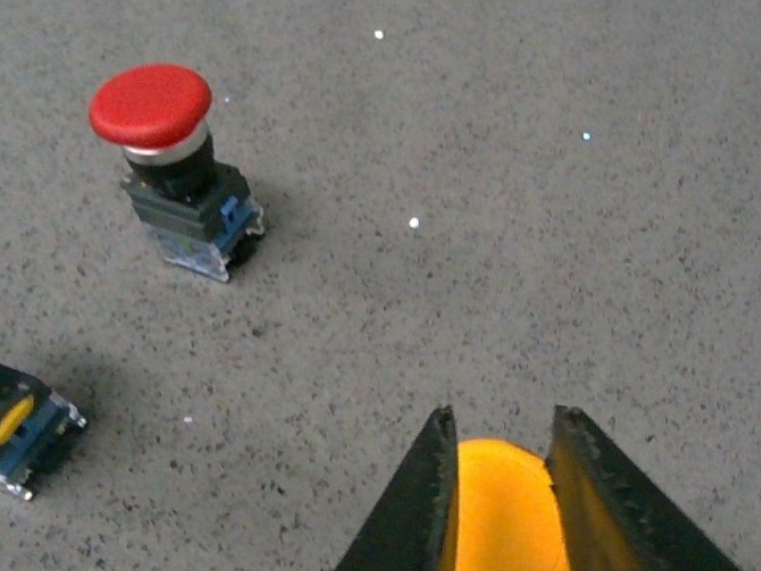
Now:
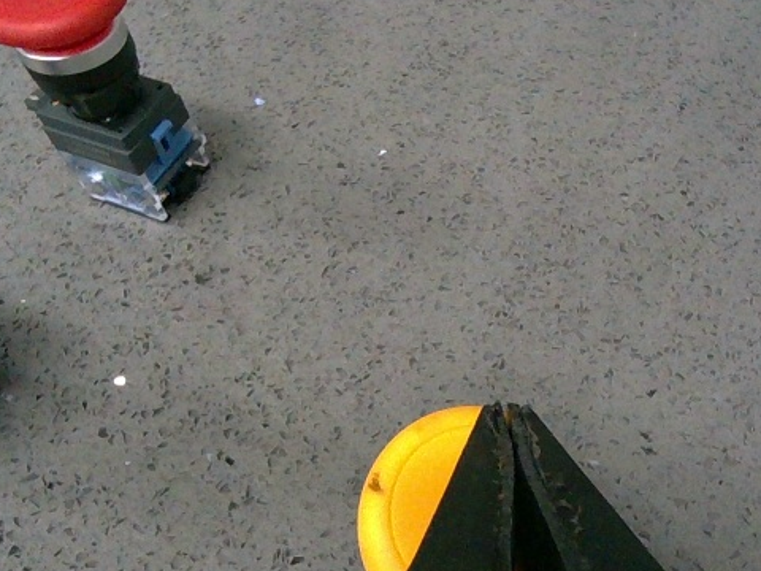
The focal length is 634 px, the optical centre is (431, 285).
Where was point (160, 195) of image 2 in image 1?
[224, 260]
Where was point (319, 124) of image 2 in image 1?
[359, 197]
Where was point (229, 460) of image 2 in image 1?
[280, 490]
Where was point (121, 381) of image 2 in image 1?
[189, 420]
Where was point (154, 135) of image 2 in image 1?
[223, 210]
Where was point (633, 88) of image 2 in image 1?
[637, 164]
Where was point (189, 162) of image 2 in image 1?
[248, 231]
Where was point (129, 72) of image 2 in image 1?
[207, 160]
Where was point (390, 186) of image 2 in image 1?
[421, 252]
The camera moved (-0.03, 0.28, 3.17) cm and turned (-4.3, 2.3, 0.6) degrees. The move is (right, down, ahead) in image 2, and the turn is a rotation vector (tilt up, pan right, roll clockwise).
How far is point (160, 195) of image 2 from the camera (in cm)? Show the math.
Same point in image 1: (224, 260)
Lens distortion: small
Without the rotation = (224, 260) rotated by (4.3, -2.3, -0.6) degrees = (194, 214)
Parallax in x = 194 − 160 = 34 px
Pixels from centre = 194 − 431 = -237 px
Depth = (focal length × move right − pixels from centre × move ahead) / parallax = (634 × (-0.03) − (-237) × 3.17) / 34 = (-19.02 − (-751.29)) / 34 = 732.27 / 34 = 21.5 cm
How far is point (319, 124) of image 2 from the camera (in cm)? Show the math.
Same point in image 1: (359, 197)
Lens distortion: small
Without the rotation = (359, 197) rotated by (4.3, -2.3, -0.6) degrees = (331, 148)
Parallax in y = 148 − 124 = 24 px
Pixels from centre = 148 − 285 = -137 px
Depth = (focal length × move down − pixels from centre × move ahead) / parallax = (634 × 0.28 − (-137) × 3.17) / 24 = (177.52 − (-434.29)) / 24 = 611.81 / 24 = 25.5 cm
